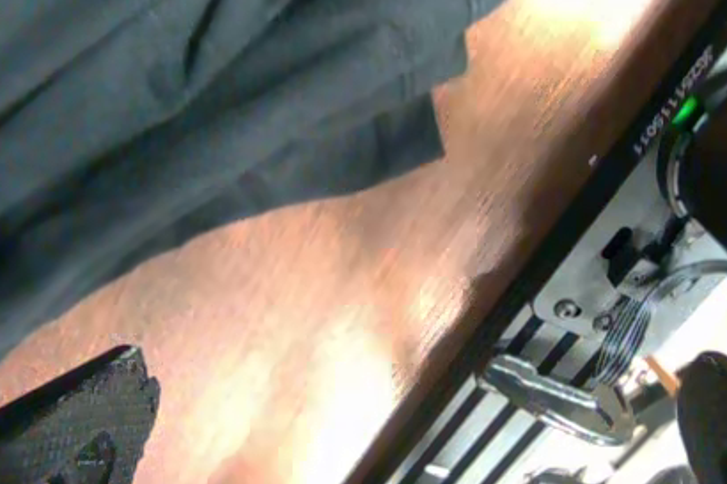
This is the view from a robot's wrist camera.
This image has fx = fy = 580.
Query: The grey garment near (158, 25) - up or down from the gripper axis in the wrist image?
Result: Move up in the image.
Query: What depth would a depth sensor at the camera report for the grey garment near (158, 25)? (in millimeters)
Result: About 191 mm.
Query: How far do I shift left or right to line up with the grey garment near (158, 25)? (in millimeters)
Result: It comes to 86 mm left.
